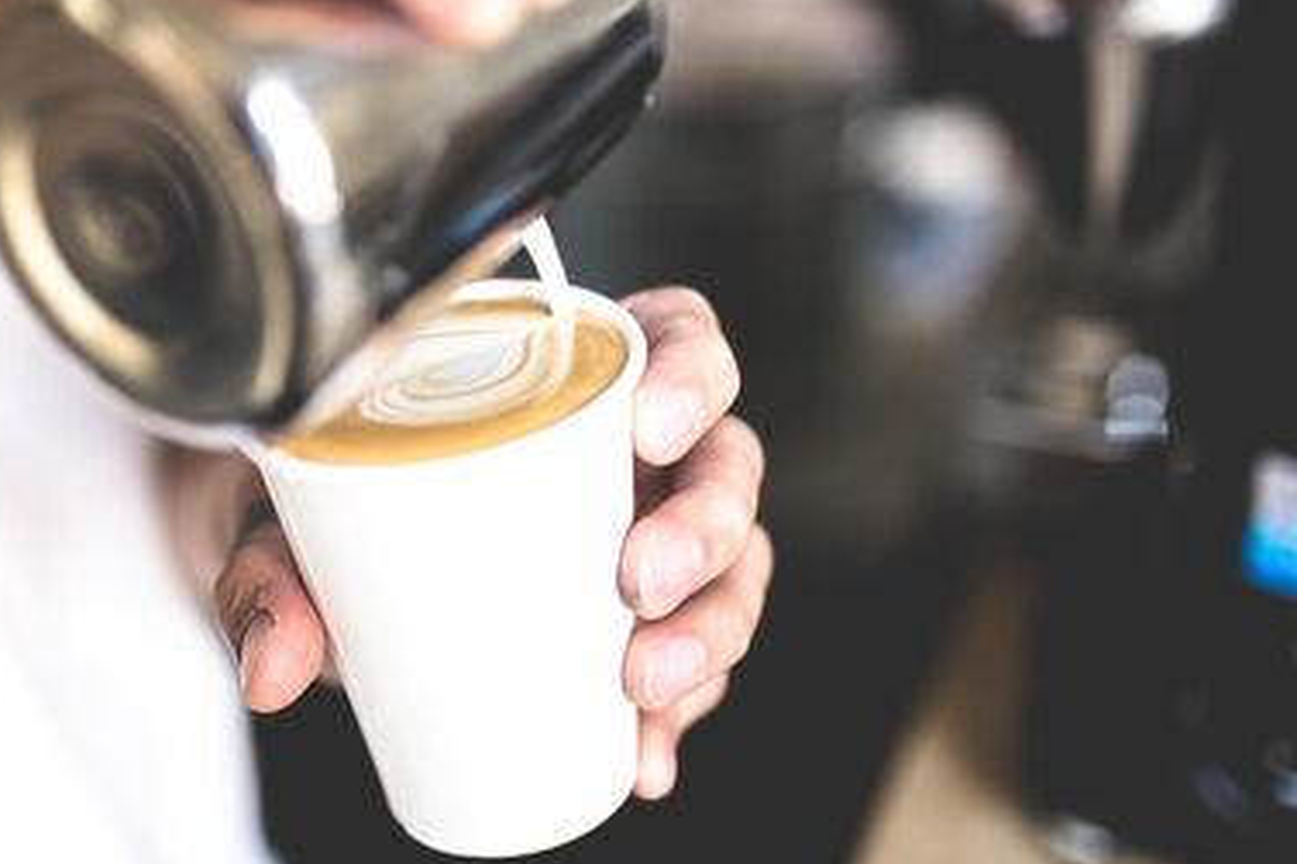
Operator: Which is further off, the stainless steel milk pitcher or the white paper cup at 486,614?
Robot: white paper cup
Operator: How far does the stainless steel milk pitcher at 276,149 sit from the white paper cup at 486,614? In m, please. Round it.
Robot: 0.14
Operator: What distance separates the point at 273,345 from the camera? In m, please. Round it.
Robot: 0.46
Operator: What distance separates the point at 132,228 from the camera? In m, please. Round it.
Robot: 0.47
